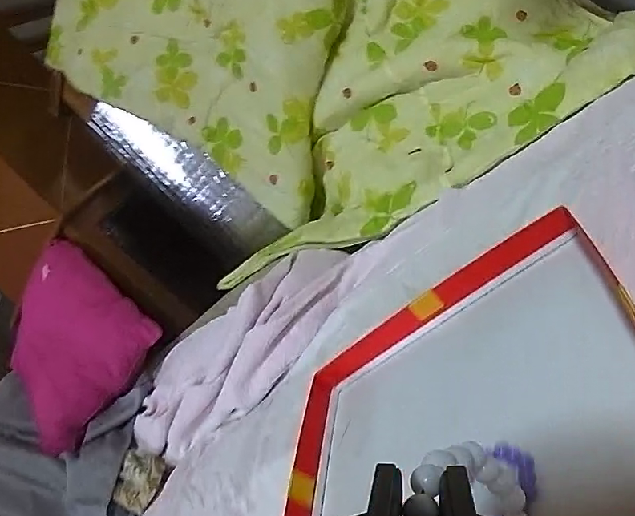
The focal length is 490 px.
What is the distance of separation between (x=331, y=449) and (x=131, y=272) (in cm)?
81.6

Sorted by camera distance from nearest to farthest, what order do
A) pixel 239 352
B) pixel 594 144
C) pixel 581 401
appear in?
pixel 581 401
pixel 594 144
pixel 239 352

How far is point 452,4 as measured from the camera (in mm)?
733

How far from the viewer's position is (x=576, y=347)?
260 millimetres

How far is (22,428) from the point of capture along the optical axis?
0.946 metres

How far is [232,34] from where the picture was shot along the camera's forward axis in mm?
865

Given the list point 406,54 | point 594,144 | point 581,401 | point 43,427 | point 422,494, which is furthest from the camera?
point 43,427

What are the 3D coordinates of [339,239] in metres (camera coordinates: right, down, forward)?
(0.033, -0.027, 0.753)

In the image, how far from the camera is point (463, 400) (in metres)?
0.302

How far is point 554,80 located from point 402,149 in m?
0.280

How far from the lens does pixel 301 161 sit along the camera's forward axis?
0.931 metres

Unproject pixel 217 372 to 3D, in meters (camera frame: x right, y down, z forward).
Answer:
(-0.148, 0.159, 0.692)

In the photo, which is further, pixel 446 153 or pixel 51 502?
pixel 51 502

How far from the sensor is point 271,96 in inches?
35.03

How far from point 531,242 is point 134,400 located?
781 mm

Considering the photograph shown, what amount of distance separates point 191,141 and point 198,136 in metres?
0.025

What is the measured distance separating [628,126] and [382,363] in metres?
0.341

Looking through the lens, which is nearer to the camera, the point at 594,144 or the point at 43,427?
the point at 594,144

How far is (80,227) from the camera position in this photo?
1023mm

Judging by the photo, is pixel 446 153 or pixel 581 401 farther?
pixel 446 153

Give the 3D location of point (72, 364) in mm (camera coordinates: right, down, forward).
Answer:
(-507, 188, 901)

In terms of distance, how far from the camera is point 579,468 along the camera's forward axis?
0.200 metres

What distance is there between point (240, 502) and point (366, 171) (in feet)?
1.857
